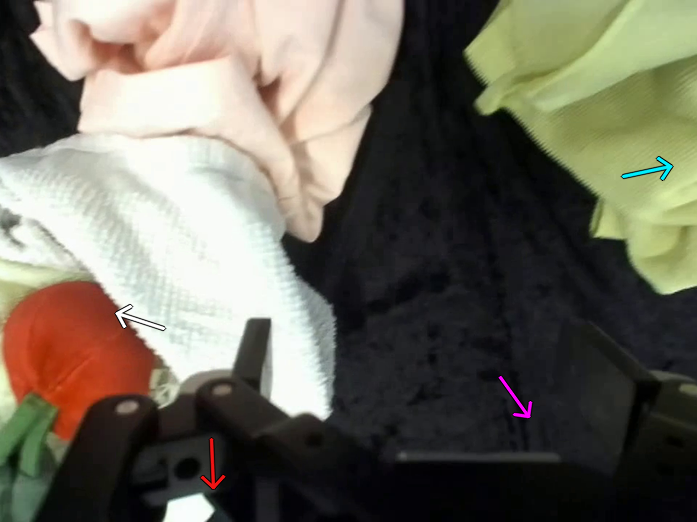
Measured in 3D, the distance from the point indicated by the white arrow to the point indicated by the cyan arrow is 25.9 cm.
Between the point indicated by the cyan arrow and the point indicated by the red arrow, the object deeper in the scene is the point indicated by the cyan arrow.
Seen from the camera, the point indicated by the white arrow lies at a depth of 25.3 cm.
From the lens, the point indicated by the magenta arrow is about 36.2 cm away.
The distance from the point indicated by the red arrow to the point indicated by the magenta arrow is 29.5 cm.
